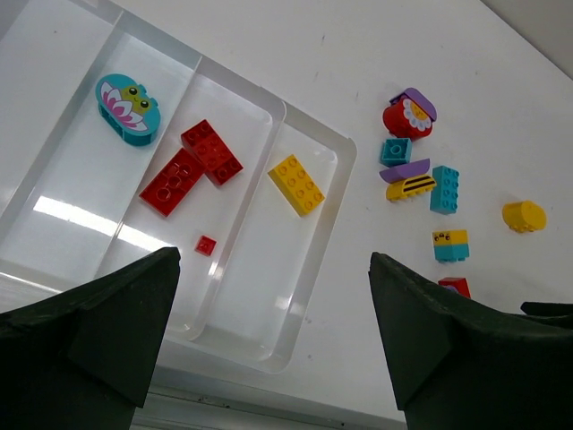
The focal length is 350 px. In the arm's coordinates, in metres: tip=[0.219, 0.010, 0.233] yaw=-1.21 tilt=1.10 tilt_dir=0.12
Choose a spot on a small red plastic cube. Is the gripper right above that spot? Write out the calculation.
Small red plastic cube: pixel (206, 245)
Going straight down, the gripper lands at: (186, 268)
Error right in the picture ~ 0.017 m
Error up in the picture ~ 0.022 m
Picture right, in the arm's axes = (cos(yaw), sin(yaw)) = (cos(-1.21), sin(-1.21)) = (0.353, -0.936)
Picture up, in the arm's axes = (-sin(yaw), cos(yaw)) = (0.936, 0.353)
Move = error right * picture right + error up * picture up = 0.017 * (0.353, -0.936) + 0.022 * (0.936, 0.353) = (0.027, -0.008) m
Goal = tip + move = (0.219, 0.010) + (0.027, -0.008) = (0.246, 0.002) m
Distance to move = sqrt(0.027**2 + (-0.008)**2) = 0.028 m
Lined up (within 0.02 m)? 0.028 >= 0.02, so no
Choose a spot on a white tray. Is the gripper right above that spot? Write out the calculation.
White tray: pixel (76, 221)
Going straight down, the gripper lands at: (186, 268)
Error right in the picture ~ -0.101 m
Error up in the picture ~ 0.040 m
Picture right, in the arm's axes = (cos(yaw), sin(yaw)) = (cos(-1.21), sin(-1.21)) = (0.353, -0.936)
Picture up, in the arm's axes = (-sin(yaw), cos(yaw)) = (0.936, 0.353)
Move = error right * picture right + error up * picture up = -0.101 * (0.353, -0.936) + 0.040 * (0.936, 0.353) = (0.002, 0.109) m
Goal = tip + move = (0.219, 0.010) + (0.002, 0.109) = (0.221, 0.119) m
Distance to move = sqrt(0.002**2 + 0.109**2) = 0.109 m
Lined up (within 0.02 m)? 0.109 >= 0.02, so no
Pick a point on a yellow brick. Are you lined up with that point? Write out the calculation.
Yellow brick: pixel (289, 175)
Going straight down, the gripper lands at: (186, 268)
Error right in the picture ~ 0.102 m
Error up in the picture ~ 0.104 m
Picture right, in the arm's axes = (cos(yaw), sin(yaw)) = (cos(-1.21), sin(-1.21)) = (0.353, -0.936)
Picture up, in the arm's axes = (-sin(yaw), cos(yaw)) = (0.936, 0.353)
Move = error right * picture right + error up * picture up = 0.102 * (0.353, -0.936) + 0.104 * (0.936, 0.353) = (0.133, -0.059) m
Goal = tip + move = (0.219, 0.010) + (0.133, -0.059) = (0.352, -0.049) m
Distance to move = sqrt(0.133**2 + (-0.059)**2) = 0.145 m
Lined up (within 0.02 m)? 0.145 >= 0.02, so no
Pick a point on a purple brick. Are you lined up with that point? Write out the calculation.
Purple brick: pixel (400, 172)
Going straight down, the gripper lands at: (186, 268)
Error right in the picture ~ 0.253 m
Error up in the picture ~ 0.125 m
Picture right, in the arm's axes = (cos(yaw), sin(yaw)) = (cos(-1.21), sin(-1.21)) = (0.353, -0.936)
Picture up, in the arm's axes = (-sin(yaw), cos(yaw)) = (0.936, 0.353)
Move = error right * picture right + error up * picture up = 0.253 * (0.353, -0.936) + 0.125 * (0.936, 0.353) = (0.206, -0.193) m
Goal = tip + move = (0.219, 0.010) + (0.206, -0.193) = (0.425, -0.183) m
Distance to move = sqrt(0.206**2 + (-0.193)**2) = 0.282 m
Lined up (within 0.02 m)? 0.282 >= 0.02, so no
